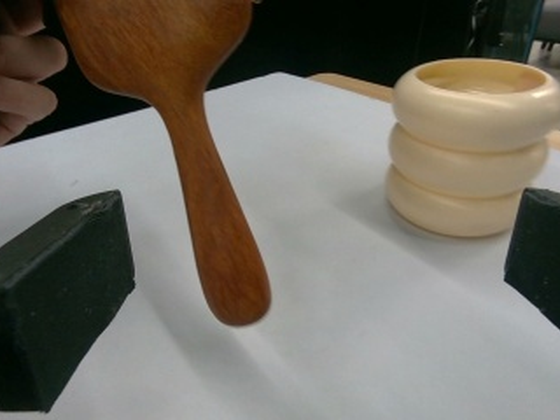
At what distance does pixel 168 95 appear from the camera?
15.4cm

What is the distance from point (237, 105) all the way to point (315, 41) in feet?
1.88

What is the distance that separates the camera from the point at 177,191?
1.116 ft

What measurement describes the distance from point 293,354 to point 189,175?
107mm

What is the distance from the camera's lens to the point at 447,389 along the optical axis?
0.576 feet

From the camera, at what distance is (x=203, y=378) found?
0.19m

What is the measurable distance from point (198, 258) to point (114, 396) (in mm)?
86

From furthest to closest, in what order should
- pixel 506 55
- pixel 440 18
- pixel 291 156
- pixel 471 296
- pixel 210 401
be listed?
pixel 506 55, pixel 440 18, pixel 291 156, pixel 471 296, pixel 210 401

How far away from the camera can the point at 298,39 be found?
93.7 cm

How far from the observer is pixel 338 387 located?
181 mm

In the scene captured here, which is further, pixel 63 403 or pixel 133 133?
pixel 133 133

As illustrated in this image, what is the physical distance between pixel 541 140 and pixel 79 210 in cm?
25.6

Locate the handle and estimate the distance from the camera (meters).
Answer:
(214, 228), 0.162 meters

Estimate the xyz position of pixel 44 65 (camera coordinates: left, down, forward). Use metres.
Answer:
(0.122, -0.075, 0.200)

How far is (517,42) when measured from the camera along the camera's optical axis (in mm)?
1554

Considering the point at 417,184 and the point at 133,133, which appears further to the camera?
the point at 133,133

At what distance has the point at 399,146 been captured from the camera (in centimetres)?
25.7

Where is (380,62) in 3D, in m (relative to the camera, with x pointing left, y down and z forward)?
(-0.326, -0.478, 1.216)
